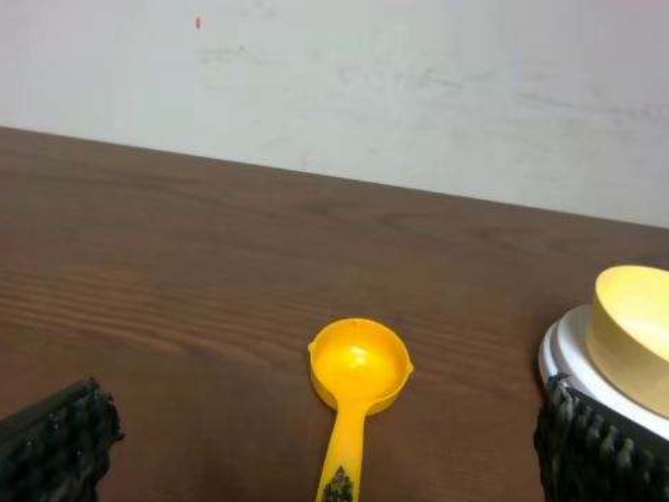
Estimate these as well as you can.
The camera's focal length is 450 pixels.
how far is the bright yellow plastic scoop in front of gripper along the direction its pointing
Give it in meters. 0.182 metres
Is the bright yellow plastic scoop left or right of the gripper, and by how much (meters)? right: 0.020 metres
